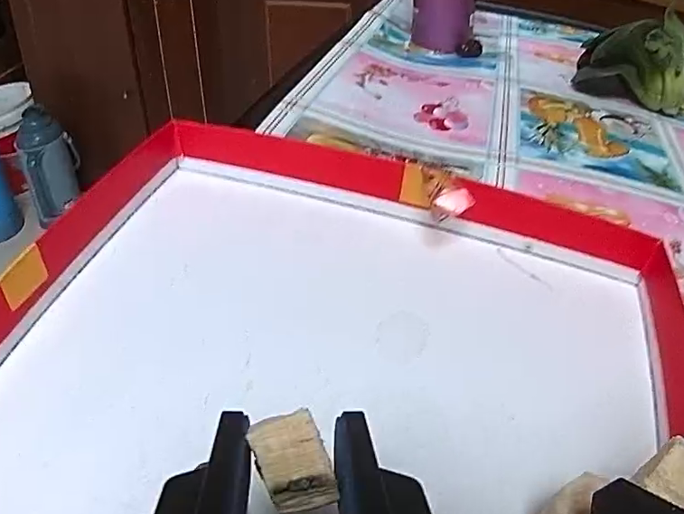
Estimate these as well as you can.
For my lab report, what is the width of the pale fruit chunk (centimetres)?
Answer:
1.4
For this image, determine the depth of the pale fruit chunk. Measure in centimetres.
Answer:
10.2
